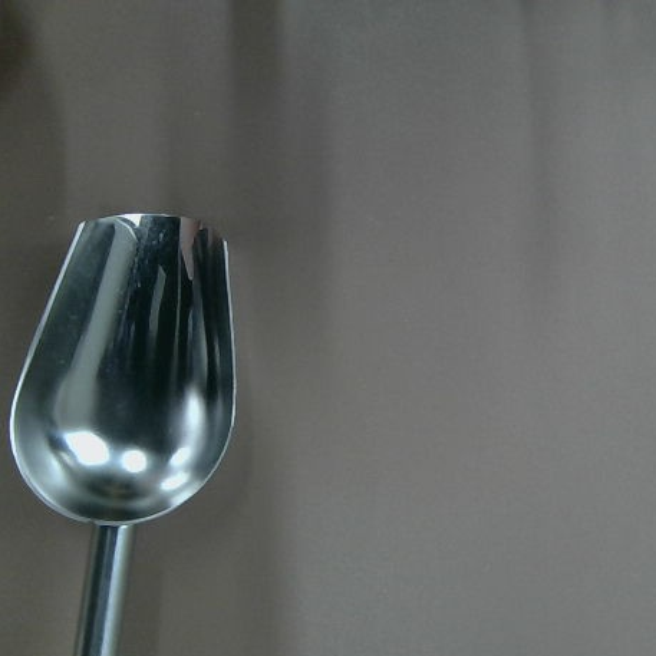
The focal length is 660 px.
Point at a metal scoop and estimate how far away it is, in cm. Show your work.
Position in the image: (122, 415)
Endpoints: (11, 413), (207, 479)
Size in pixels = √((207 − 11)² + (479 − 413)²) = 207 px
Physical size ≈ 9.2 cm
Depth = focal length × physical size / size in pixels = 660 × 9.2 / 207 = 29.3 cm
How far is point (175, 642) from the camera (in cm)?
33.8
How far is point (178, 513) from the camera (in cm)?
33.7
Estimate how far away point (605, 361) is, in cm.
34.7
